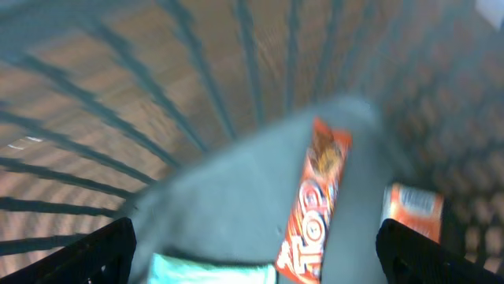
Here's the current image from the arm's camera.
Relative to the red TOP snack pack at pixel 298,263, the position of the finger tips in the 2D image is higher.
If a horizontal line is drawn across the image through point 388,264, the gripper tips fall above it.
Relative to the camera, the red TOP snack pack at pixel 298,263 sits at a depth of 26.3 cm.
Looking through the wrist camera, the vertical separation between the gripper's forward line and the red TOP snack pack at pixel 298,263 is 15.6 cm down.
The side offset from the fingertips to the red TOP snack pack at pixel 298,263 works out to 4.6 cm to the right.
